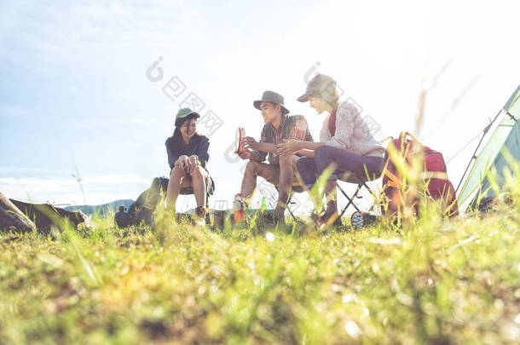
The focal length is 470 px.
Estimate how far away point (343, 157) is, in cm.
326.0
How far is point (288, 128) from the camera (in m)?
3.921
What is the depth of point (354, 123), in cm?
343.5
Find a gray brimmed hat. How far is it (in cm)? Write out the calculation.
Pixel: (320, 89)
Edge pixels: (297, 98), (335, 82)
Apparent size = sqrt((335 - 297)^2 + (98 - 82)^2) = 41 px
Real size ≈ 30.3 cm
Depth = focal length * real size / apparent size = 470 * 30.3 / 41 = 347.3 cm
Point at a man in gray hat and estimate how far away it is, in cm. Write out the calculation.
Pixel: (268, 146)
Edge pixels: (276, 221), (280, 94)
Apparent size = sqrt((280 - 276)^2 + (221 - 94)^2) = 127 px
Real size ≈ 105.4 cm
Depth = focal length * real size / apparent size = 470 * 105.4 / 127 = 390.1 cm
